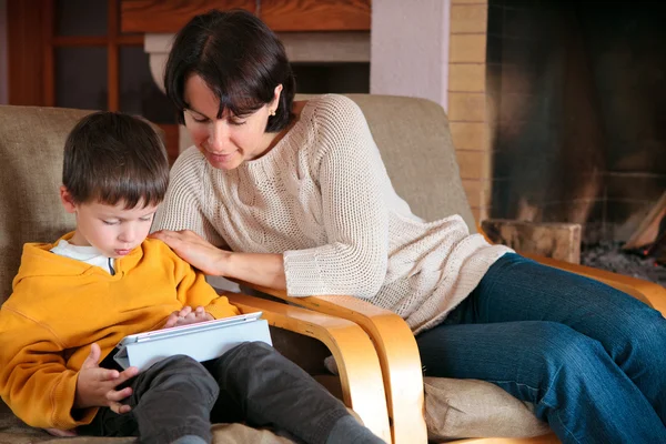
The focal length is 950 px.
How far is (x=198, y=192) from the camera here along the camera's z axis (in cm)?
189

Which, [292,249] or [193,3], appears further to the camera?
[193,3]

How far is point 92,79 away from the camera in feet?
13.8

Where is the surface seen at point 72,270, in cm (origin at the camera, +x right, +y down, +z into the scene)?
(-40, 7, 146)

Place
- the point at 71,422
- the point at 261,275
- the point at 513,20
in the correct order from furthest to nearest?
the point at 513,20 > the point at 261,275 > the point at 71,422

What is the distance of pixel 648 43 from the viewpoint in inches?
132

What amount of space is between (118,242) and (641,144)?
2.49 m

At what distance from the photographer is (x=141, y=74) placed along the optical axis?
4.10 metres

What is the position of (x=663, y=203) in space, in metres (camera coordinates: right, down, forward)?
(1.12, -0.06, 3.23)

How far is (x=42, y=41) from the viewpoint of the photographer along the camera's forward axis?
428cm

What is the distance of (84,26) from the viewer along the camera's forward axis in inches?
165

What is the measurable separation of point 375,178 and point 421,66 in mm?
1344

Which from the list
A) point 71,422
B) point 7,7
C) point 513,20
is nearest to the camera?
point 71,422

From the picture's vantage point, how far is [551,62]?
3.29 metres

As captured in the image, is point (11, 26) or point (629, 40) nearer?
point (629, 40)

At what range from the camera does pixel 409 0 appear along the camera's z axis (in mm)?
3018

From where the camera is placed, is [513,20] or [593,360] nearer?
[593,360]

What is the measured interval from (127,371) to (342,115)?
0.69 meters

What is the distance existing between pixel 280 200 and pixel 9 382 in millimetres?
657

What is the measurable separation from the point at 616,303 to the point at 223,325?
0.75 metres

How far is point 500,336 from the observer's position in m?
1.62

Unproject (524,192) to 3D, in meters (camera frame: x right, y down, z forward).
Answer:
(0.66, -0.10, 3.25)

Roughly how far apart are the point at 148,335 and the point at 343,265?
0.48 m
